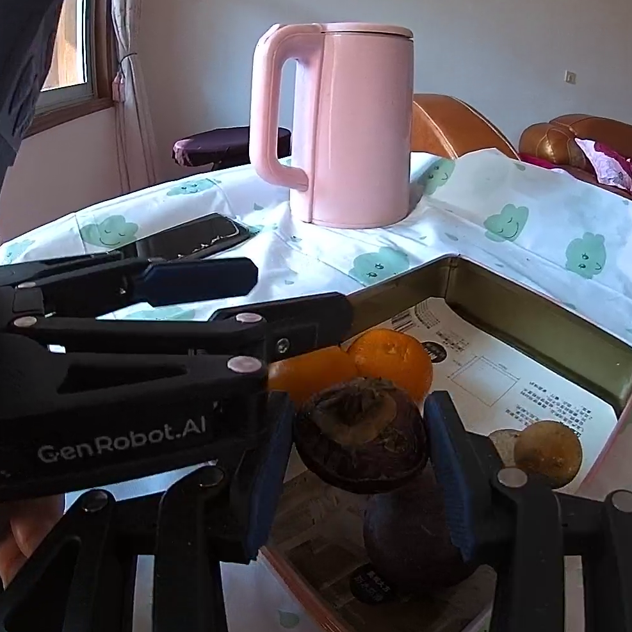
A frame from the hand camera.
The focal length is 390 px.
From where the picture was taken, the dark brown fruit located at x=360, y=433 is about 10 cm away.
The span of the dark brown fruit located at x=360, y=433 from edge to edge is 4 cm.
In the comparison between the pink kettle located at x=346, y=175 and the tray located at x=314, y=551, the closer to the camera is the tray.
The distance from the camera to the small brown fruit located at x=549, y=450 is 12 cm.
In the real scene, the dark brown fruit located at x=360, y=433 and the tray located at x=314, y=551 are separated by 7 cm, point to point.
